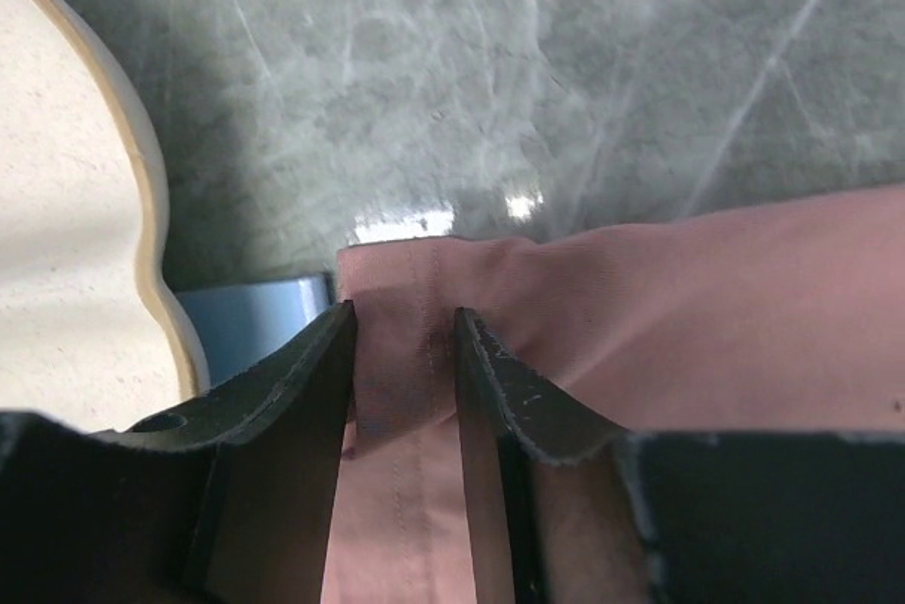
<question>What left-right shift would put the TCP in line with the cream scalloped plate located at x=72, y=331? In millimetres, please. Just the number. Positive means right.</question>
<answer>-90</answer>
